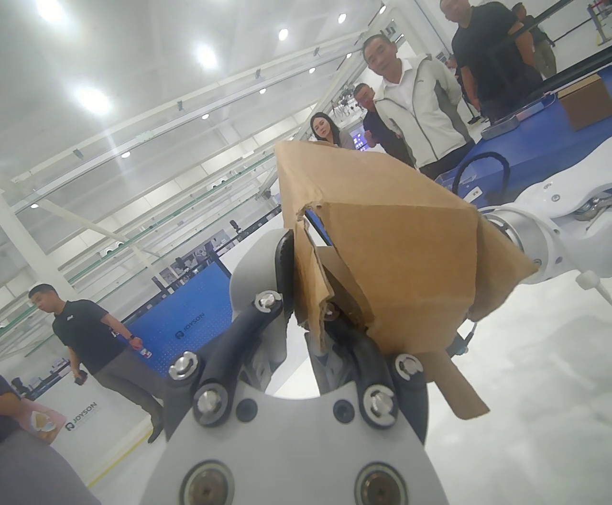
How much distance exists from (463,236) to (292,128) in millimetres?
7101

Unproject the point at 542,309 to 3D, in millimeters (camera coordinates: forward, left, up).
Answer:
(330, -384, -89)

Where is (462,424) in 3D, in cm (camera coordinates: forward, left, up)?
(27.9, -21.6, -22.4)

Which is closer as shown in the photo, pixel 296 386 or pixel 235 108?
pixel 296 386

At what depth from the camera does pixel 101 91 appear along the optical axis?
3221mm

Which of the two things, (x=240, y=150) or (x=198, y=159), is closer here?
(x=198, y=159)

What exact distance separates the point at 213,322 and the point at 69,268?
12.374 feet

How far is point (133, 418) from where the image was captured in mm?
2568

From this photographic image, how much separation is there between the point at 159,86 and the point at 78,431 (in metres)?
5.159

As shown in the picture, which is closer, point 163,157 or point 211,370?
point 211,370

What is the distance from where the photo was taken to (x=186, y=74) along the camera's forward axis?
12.946ft

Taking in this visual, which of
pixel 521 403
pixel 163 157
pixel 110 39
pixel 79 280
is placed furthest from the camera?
pixel 163 157

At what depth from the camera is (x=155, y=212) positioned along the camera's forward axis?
553.2cm

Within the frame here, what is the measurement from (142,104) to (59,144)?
1.472m

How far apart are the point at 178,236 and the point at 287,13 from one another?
5258 millimetres

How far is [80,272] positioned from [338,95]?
732.7 centimetres

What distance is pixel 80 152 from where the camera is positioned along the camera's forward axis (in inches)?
141.09

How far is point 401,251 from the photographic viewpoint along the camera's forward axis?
87 mm

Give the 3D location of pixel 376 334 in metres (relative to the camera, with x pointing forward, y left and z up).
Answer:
(0.086, -0.030, -0.031)

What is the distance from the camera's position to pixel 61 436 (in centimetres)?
223.2

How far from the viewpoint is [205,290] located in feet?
9.712

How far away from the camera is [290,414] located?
0.187 feet

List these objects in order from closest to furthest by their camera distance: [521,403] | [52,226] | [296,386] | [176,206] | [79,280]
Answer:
[521,403] < [296,386] < [52,226] < [79,280] < [176,206]
